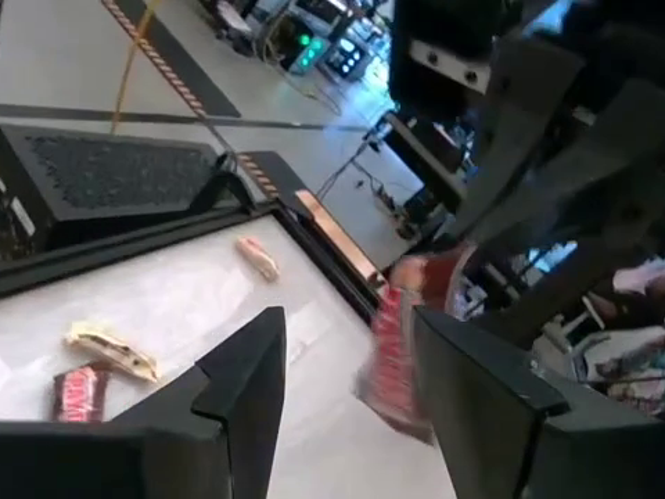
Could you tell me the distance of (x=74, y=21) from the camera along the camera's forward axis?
8.101 ft

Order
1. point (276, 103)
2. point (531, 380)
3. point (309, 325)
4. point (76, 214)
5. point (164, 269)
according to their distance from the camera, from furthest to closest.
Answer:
1. point (276, 103)
2. point (76, 214)
3. point (309, 325)
4. point (164, 269)
5. point (531, 380)

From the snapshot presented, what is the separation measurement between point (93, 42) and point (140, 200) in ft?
6.908

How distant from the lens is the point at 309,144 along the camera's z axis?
3816 mm

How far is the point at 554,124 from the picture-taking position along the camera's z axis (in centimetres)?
15.8

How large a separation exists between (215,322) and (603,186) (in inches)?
15.48

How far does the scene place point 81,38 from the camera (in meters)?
2.410

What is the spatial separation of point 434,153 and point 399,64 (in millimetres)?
1164

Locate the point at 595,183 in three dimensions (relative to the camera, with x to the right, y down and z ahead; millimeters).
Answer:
(83, -21, 147)

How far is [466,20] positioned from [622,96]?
0.249 feet

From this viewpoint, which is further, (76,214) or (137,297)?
(76,214)

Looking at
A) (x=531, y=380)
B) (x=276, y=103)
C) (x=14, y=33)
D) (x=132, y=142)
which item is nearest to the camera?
(x=531, y=380)

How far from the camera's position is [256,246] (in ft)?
1.930

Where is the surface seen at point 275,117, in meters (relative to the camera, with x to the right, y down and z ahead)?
(-0.477, -1.083, 3.666)

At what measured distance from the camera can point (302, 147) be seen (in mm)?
3629

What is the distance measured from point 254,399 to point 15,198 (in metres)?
0.940

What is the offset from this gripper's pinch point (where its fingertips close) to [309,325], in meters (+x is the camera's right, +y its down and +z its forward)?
(-0.034, 0.079, 0.479)

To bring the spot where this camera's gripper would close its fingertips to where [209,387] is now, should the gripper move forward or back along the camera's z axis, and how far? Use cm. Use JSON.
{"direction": "back", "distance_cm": 4.5}

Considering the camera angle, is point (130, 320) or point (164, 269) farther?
point (164, 269)

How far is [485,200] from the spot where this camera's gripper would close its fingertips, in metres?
0.070

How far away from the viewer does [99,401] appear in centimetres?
29.7

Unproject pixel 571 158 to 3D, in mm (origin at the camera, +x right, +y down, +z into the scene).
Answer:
(76, -29, 147)

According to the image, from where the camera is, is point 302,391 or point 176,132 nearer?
point 302,391

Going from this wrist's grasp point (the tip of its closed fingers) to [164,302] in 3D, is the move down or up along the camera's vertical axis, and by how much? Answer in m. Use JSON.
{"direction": "down", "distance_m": 0.033}

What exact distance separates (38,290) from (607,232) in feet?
1.257

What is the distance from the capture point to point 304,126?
3987 mm

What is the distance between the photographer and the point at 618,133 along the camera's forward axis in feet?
0.473
